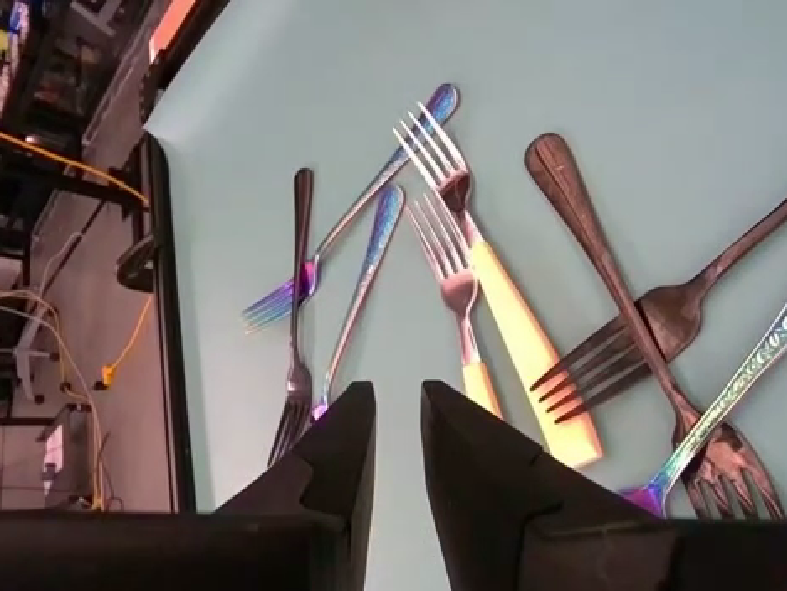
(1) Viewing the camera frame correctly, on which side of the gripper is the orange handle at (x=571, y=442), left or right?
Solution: right
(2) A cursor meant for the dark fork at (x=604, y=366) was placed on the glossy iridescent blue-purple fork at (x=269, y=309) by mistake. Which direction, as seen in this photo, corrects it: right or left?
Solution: right
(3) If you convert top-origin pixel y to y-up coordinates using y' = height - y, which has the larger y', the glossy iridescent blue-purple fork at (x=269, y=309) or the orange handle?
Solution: the glossy iridescent blue-purple fork
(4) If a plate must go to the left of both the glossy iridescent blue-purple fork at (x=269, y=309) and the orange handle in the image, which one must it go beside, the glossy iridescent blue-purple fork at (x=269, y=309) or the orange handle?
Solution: the glossy iridescent blue-purple fork
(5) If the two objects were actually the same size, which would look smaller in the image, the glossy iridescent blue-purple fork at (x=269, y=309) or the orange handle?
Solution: the glossy iridescent blue-purple fork
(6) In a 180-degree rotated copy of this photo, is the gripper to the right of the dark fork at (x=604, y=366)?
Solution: yes
